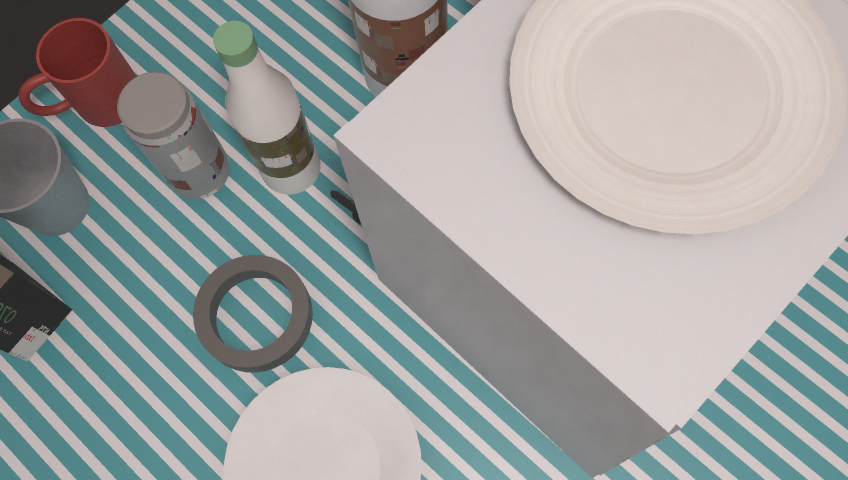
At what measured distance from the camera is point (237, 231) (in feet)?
2.789

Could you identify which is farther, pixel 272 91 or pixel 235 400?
pixel 235 400

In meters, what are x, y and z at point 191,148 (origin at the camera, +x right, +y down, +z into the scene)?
(-0.205, -0.081, 0.772)

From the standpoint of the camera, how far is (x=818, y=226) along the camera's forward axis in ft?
1.671

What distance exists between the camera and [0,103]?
5.836 ft

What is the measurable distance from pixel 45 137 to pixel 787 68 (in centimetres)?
63.2

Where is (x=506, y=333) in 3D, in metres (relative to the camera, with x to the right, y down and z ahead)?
(0.056, 0.063, 0.590)

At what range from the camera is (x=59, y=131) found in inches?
35.27

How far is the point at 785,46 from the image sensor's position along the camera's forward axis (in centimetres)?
53.8

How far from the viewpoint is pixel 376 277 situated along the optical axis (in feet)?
2.716

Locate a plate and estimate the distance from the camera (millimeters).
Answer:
[679, 106], 535 millimeters

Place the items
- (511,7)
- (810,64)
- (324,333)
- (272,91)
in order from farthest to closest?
(324,333) > (272,91) > (511,7) > (810,64)

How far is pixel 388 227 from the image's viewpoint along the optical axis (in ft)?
2.039

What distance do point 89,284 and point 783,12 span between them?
64.5 cm

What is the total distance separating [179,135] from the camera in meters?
0.746

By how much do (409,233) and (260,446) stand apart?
0.965 ft

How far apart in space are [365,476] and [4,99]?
1387 mm

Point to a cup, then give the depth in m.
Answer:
(32, 175), 0.859 m

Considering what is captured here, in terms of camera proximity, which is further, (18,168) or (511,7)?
(18,168)
